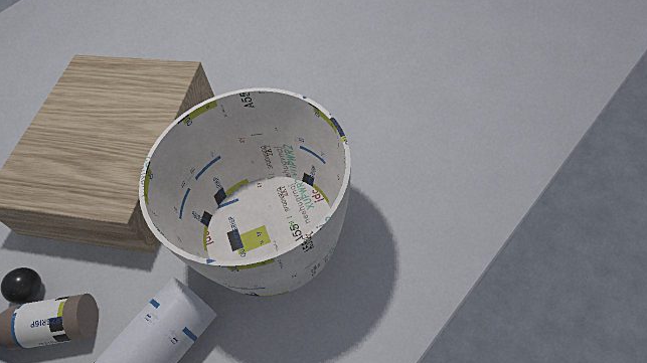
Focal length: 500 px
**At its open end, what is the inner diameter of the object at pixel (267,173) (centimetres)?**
19.2

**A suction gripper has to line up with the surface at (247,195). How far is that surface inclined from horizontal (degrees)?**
0

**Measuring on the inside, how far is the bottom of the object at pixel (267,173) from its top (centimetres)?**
12.9

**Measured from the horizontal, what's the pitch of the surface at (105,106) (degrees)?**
0

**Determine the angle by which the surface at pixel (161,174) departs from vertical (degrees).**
6

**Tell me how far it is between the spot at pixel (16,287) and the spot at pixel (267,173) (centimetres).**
29.9

